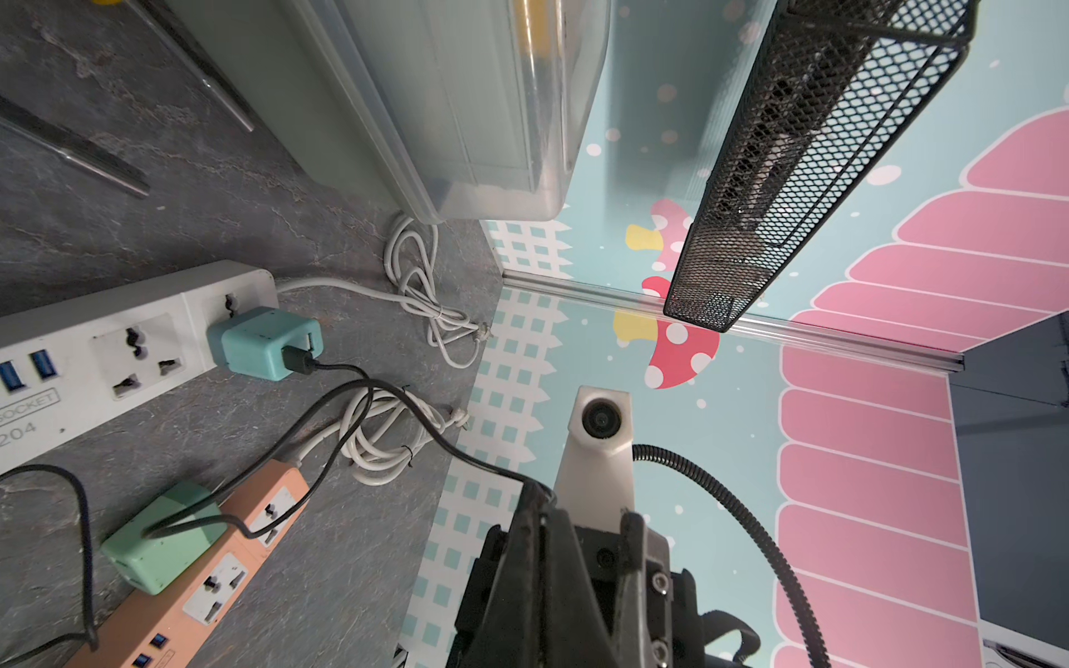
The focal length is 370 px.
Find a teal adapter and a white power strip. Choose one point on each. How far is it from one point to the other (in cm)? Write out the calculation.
Teal adapter: pixel (246, 339), depth: about 21.6 cm
White power strip: pixel (157, 314), depth: about 19.6 cm
Difference across the image: about 3.5 cm
Depth difference = 21.6 - 19.6 = 2.0 cm
Straight-line distance = sqrt(difference across the image^2 + depth difference^2) = sqrt(3.5^2 + 2.0^2) = 4.0 cm
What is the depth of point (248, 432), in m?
0.295
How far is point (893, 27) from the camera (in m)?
0.177
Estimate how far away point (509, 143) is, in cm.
23.0
